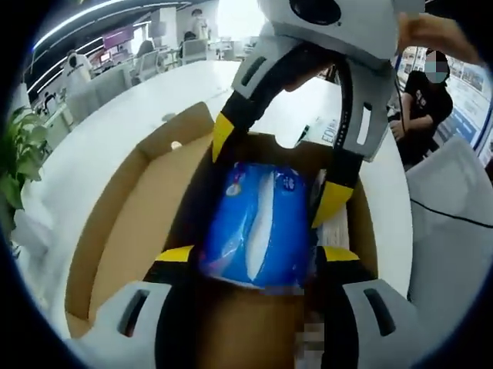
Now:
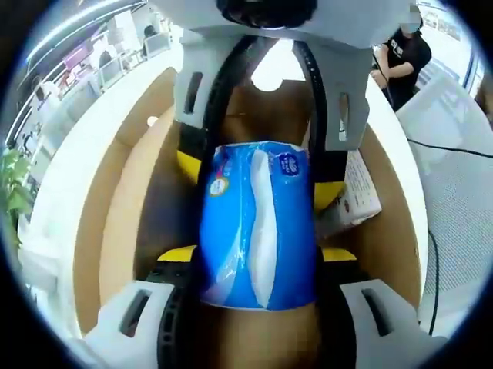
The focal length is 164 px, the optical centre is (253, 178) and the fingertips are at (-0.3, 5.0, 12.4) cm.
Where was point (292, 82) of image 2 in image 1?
[309, 144]
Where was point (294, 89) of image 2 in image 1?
[308, 149]
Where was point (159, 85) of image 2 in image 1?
[189, 114]
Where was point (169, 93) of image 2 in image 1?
[198, 126]
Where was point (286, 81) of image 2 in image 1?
[303, 142]
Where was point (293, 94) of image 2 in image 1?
[306, 152]
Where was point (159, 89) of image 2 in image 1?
[189, 118]
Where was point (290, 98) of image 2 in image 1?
[302, 154]
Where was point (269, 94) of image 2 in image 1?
[285, 150]
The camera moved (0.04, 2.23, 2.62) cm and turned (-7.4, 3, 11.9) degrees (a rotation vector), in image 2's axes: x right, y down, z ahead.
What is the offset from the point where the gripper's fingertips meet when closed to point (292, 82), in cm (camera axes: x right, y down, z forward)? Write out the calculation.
In image 1: (309, 144)
Lens distortion: too large to triangulate
Depth ≈ 13.8 cm
Right of the camera ≈ 3.8 cm
Down from the camera ≈ -9.5 cm
Offset = (right, down, depth) − fingertips = (3.8, -9.5, 13.8) − (-0.3, 5.0, 12.4) = (4.1, -14.5, 1.4) cm
Is that point where the fingertips would close? no
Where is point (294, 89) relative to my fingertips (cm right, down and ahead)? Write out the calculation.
In image 1: (308, 149)
Lens distortion: too large to triangulate
Depth ≈ 14.2 cm
Right of the camera ≈ 4.1 cm
Down from the camera ≈ -8.9 cm
Offset = (right, down, depth) − fingertips = (4.1, -8.9, 14.2) − (-0.3, 5.0, 12.4) = (4.4, -13.9, 1.8) cm
Is that point where the fingertips would close? no
